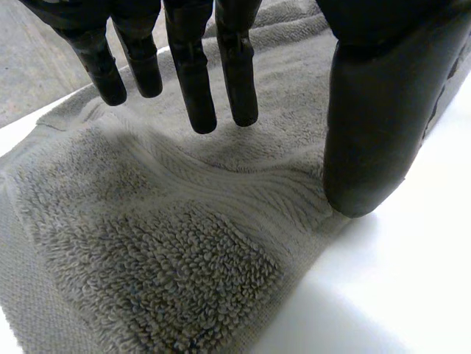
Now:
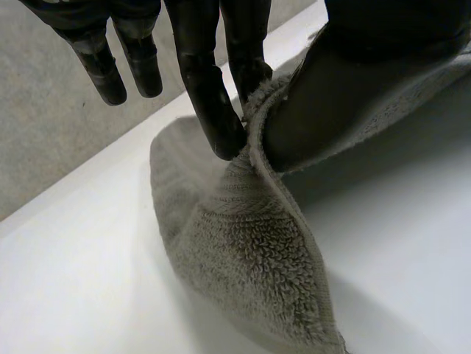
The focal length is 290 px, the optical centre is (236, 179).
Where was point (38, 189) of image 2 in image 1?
out of view
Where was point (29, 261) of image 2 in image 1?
out of view
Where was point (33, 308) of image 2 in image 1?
out of view
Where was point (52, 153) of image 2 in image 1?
out of view
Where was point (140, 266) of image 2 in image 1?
out of view
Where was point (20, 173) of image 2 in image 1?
out of view
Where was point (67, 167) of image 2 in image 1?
out of view
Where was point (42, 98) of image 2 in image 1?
out of view
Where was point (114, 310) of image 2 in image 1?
out of view
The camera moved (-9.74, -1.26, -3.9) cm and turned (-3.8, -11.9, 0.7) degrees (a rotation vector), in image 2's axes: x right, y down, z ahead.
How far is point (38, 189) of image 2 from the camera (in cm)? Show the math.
In image 1: out of view, so can't triangulate
Estimated depth ≈ 61.4 cm
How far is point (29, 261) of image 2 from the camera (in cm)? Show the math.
In image 1: out of view, so can't triangulate
Estimated depth ≈ 39.9 cm
